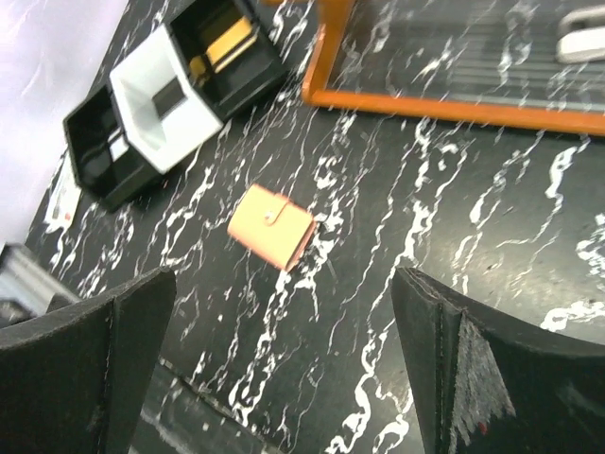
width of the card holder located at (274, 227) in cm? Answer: 10.5cm
